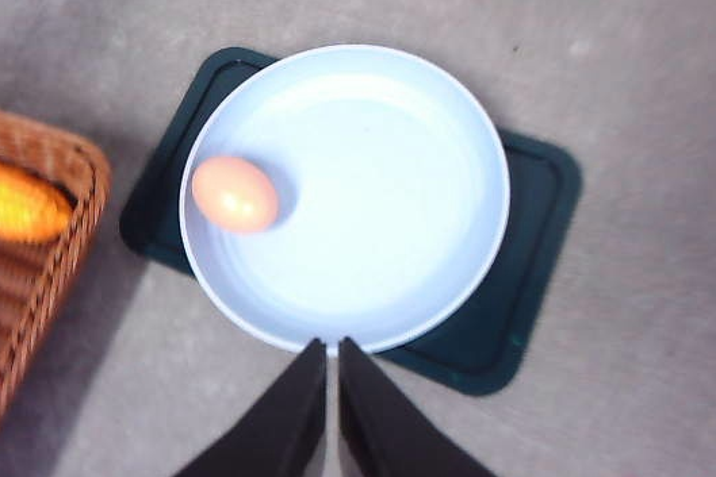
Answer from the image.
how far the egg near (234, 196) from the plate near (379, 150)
9.9 cm

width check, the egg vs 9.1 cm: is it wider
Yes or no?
no

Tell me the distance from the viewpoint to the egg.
36.1 cm

